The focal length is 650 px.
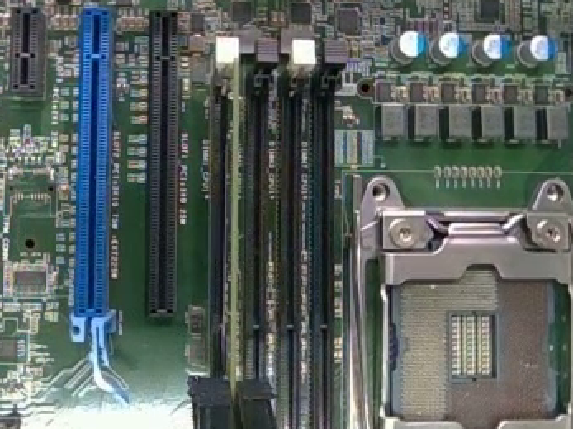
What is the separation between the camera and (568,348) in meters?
0.22

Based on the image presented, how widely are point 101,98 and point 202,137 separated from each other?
33mm

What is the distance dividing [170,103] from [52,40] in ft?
0.14

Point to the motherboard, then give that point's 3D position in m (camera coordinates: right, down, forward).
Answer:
(27, 299), at (-0.078, 0.026, 0.191)

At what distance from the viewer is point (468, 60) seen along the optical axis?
0.699ft

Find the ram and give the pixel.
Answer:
(235, 231)

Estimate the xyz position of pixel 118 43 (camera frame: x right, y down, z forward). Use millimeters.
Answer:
(-52, -53, 194)

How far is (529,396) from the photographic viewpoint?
21.6 cm

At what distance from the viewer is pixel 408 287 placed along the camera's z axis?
0.21 meters

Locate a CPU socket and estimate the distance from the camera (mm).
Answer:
(479,324), 213 mm

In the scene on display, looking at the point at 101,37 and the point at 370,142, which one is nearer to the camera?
the point at 101,37

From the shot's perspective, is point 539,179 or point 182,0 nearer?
point 182,0

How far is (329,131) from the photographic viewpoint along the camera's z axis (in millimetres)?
204

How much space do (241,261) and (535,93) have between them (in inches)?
4.29

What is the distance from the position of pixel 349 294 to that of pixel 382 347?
0.02m

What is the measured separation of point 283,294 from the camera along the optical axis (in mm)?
203

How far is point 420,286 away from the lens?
0.21 meters

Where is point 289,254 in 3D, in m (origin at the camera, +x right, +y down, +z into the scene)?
(0.000, 0.012, 0.203)

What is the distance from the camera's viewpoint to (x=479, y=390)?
21.3 cm

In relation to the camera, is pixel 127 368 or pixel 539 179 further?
pixel 539 179
